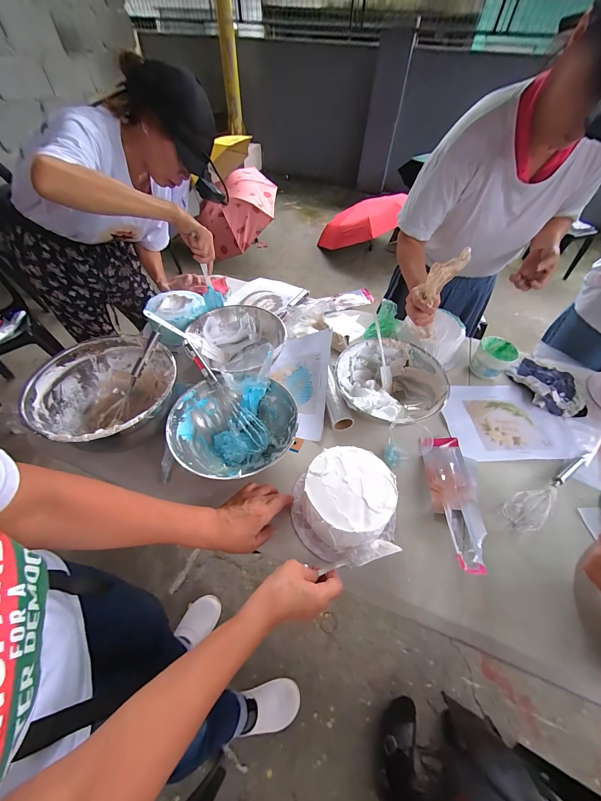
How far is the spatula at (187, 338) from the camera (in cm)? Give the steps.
Edges: (144, 315), (224, 357)
Physical span ≈ 21.9 cm
Apparent span = √((224 - 144)² + (357 - 315)²) = 90 px
Focal length ≈ 280 px
Distance from the camera = focal length × physical span / apparent span = 280 × 21.9 / 90 = 68.1 cm
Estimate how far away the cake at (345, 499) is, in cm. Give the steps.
Edges: (350, 446), (351, 567)
Physical span ≈ 21.7 cm
Apparent span = √((351 - 350)² + (567 - 446)²) = 121 px
Distance from the camera = focal length × physical span / apparent span = 280 × 21.7 / 121 = 50.2 cm
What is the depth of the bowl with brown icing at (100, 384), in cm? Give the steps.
Edges: (18, 401), (174, 401)
Physical span ≈ 31.7 cm
Apparent span = 174 - 18 = 156 px
Distance from the camera = focal length × physical span / apparent span = 280 × 31.7 / 156 = 56.9 cm
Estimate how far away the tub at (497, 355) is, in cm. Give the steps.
Edges: (471, 357), (518, 357)
Physical span ≈ 12.6 cm
Apparent span = 518 - 471 = 47 px
Distance from the camera = focal length × physical span / apparent span = 280 × 12.6 / 47 = 75.1 cm
